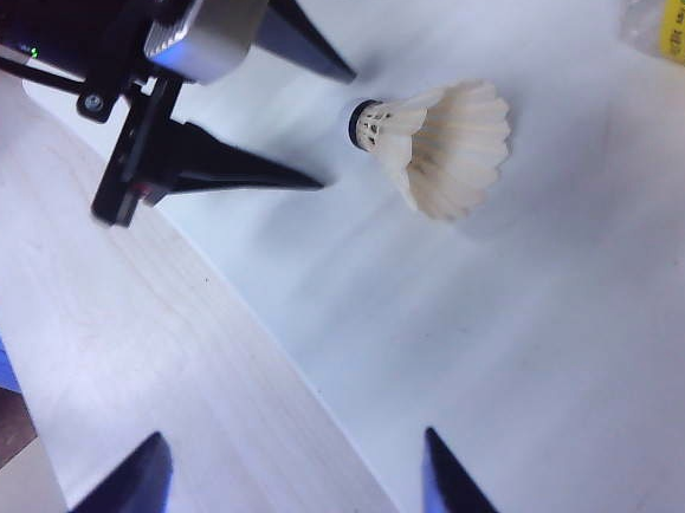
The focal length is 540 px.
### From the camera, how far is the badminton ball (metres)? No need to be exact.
0.27 m.

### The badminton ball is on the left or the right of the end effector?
Right.

